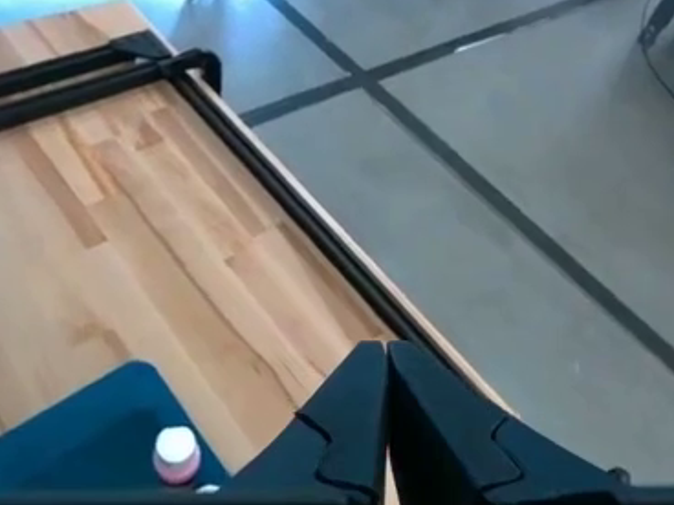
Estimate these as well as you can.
Q1. How far off is the point at (32, 440) from whoever took this picture in metres?
A1. 0.45

Q2. Tell me the distance from the viewpoint to the point at (557, 354). Give it in metres.
A2. 1.70

Q3. depth of the point at (546, 456)
Give it in metres.
A3. 0.06

Q4. What distance separates the point at (314, 96) from the camera in metres?
A4. 2.22

Q5. How much distance separates the camera from the point at (171, 13) in metres?
A5. 2.38

Q6. At what distance from the camera does the point at (669, 187) appear in metres?
A6. 2.26

